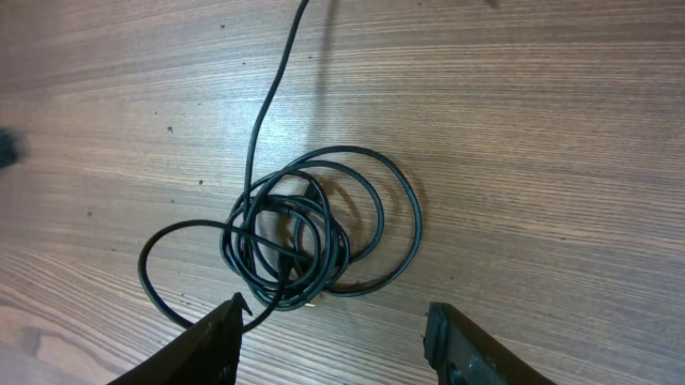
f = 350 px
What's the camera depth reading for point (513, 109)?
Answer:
27.6cm
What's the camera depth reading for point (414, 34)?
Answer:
30.5cm
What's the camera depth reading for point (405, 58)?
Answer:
30.8cm
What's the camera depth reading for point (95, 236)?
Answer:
44.8cm
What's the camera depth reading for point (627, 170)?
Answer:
24.8cm
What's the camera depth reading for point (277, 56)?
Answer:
35.5cm
